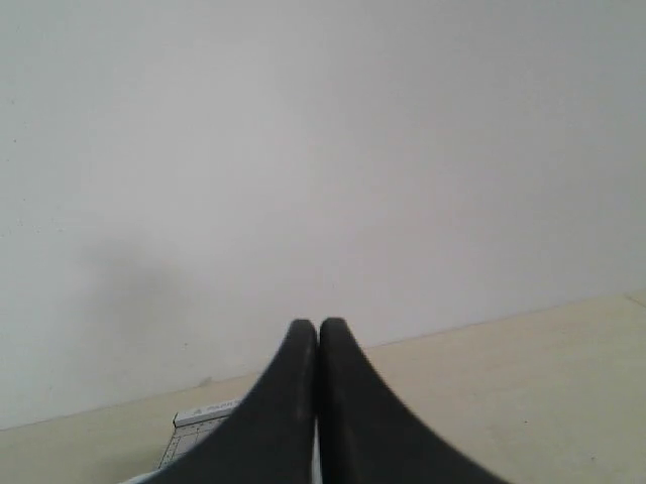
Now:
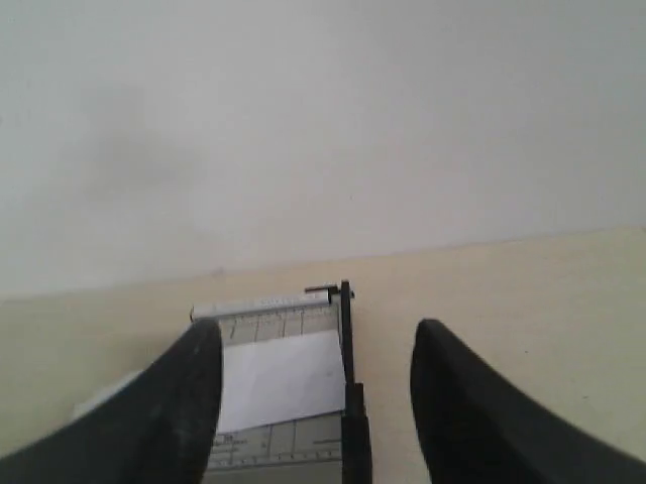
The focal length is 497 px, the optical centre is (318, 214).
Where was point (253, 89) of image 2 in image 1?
[233, 189]
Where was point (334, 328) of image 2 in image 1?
hidden
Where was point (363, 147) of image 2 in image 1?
[341, 236]
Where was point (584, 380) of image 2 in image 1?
[586, 441]
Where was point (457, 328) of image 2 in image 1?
[452, 405]
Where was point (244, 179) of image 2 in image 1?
[228, 277]
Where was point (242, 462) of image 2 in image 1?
out of view
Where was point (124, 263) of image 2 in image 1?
[108, 378]
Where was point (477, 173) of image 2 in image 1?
[453, 253]
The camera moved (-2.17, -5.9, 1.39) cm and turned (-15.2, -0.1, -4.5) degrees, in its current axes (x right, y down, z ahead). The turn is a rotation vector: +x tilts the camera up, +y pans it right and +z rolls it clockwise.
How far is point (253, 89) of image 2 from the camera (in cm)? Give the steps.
In image 1: (233, 189)
Lens distortion: small
With the camera's turn undone = (233, 189) rotated by (15.2, 0.1, 4.5) degrees = (237, 45)
Disparity in y = 45 - 89 = -44 px
Pixels from centre = 45 - 214 = -169 px
Depth = (focal length * move down - pixels from centre * move ahead) / disparity = (497 * (-5.9) - (-169) * 1.39) / (-44) = (-2932.3 - (-234.91)) / (-44) = -2697.39 / (-44) = 61.3 cm
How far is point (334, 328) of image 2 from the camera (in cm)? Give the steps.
In image 1: hidden, so can't triangulate
Depth by eye: about 53.0 cm
